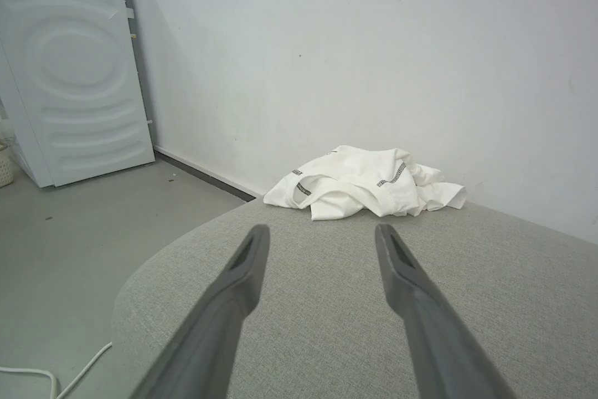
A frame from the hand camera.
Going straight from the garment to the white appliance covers 132 cm.
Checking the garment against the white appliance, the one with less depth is the garment.
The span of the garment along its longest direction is 29 cm.
